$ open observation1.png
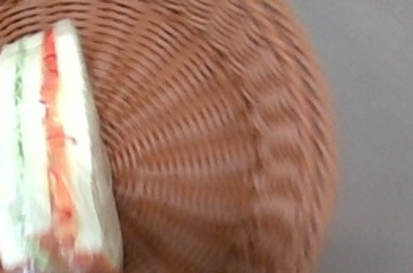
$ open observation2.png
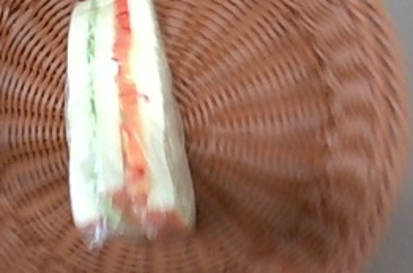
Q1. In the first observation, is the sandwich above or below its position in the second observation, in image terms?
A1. below

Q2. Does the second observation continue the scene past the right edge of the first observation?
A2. no

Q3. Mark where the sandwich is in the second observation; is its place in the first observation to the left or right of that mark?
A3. left

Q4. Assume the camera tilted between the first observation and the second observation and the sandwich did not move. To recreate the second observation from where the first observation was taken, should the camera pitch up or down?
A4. down

